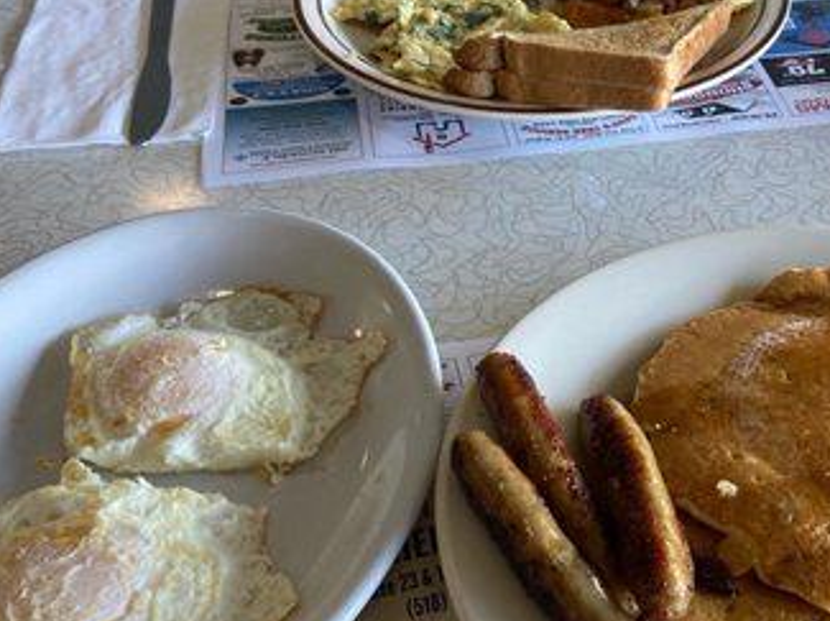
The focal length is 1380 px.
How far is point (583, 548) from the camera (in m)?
0.406
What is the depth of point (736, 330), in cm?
48.1
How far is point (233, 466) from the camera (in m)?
0.469
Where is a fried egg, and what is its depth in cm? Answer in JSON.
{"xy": [213, 384], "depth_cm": 47.6}
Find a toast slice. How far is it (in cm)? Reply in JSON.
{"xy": [596, 62], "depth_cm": 60.3}
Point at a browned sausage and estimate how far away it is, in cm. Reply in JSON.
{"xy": [547, 463], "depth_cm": 42.0}
